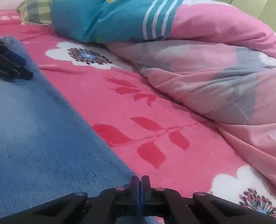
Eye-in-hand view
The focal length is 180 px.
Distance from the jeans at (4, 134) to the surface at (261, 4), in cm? 232.1
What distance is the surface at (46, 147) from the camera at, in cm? 19.2
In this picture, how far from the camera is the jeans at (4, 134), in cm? 17.9
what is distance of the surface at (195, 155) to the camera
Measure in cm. 32.5
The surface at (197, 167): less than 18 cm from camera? nope
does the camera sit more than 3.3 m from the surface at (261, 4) nope
